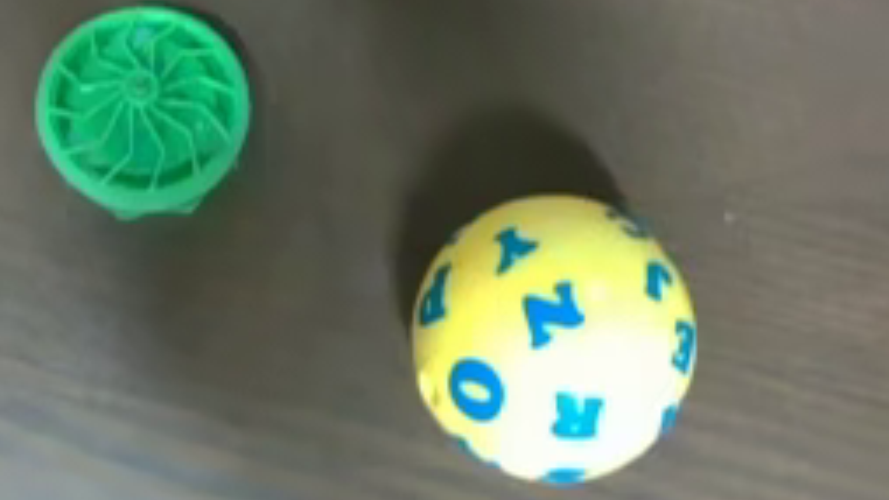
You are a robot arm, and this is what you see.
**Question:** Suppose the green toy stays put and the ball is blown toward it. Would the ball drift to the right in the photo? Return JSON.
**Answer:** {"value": "no"}

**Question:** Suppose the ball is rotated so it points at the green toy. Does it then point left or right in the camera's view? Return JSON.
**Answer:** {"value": "left"}

